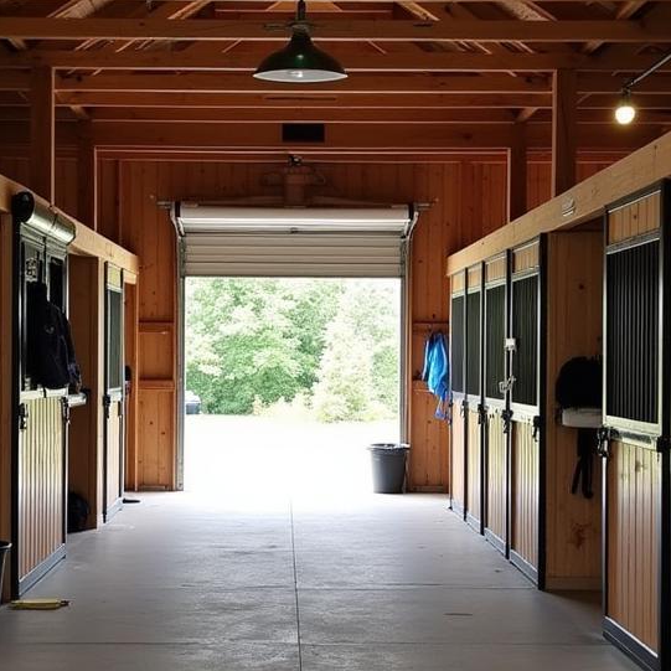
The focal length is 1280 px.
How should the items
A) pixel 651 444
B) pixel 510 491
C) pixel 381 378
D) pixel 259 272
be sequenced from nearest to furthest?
1. pixel 651 444
2. pixel 510 491
3. pixel 259 272
4. pixel 381 378

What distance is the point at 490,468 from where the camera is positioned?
9.63 m

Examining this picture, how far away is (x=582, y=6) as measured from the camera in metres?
8.72

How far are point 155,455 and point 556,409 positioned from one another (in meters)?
6.35

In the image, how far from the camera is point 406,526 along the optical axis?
34.1 feet

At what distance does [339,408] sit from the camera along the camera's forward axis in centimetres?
2838

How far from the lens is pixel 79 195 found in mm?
11562

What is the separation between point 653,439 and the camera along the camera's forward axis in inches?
216

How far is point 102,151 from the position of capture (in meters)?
12.1

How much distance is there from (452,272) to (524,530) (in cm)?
424

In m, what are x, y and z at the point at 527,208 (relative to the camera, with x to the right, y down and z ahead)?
(1.90, -1.24, 12.79)

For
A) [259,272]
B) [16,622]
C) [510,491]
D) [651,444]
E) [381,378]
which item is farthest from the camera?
[381,378]

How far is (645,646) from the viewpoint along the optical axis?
5525mm

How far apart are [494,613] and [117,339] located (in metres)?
6.00

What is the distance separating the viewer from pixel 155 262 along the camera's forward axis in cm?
1323

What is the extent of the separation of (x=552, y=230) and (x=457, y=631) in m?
2.52

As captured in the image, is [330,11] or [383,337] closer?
[330,11]

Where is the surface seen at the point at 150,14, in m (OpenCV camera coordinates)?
(-1.24, -2.15, 8.75)

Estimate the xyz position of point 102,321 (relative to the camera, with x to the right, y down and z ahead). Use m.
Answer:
(-1.90, -0.11, 10.43)

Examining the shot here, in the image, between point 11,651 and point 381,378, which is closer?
point 11,651

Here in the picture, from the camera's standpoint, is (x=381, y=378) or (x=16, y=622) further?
(x=381, y=378)

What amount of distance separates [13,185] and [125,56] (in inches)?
85.6

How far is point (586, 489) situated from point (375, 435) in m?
16.6
